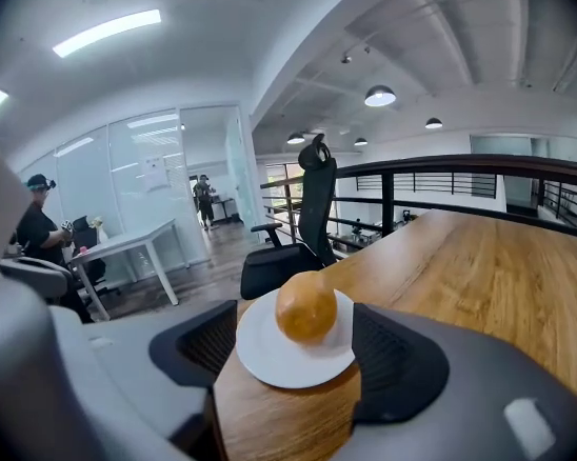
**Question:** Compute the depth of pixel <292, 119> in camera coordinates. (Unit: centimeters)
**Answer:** 464.1

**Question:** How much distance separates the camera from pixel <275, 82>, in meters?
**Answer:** 1.383

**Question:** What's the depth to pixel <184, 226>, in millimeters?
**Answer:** 2087

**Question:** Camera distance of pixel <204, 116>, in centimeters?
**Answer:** 216.1

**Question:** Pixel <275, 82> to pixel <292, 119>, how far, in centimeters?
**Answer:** 386.3

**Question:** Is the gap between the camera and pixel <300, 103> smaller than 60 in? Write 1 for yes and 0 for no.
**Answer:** 0

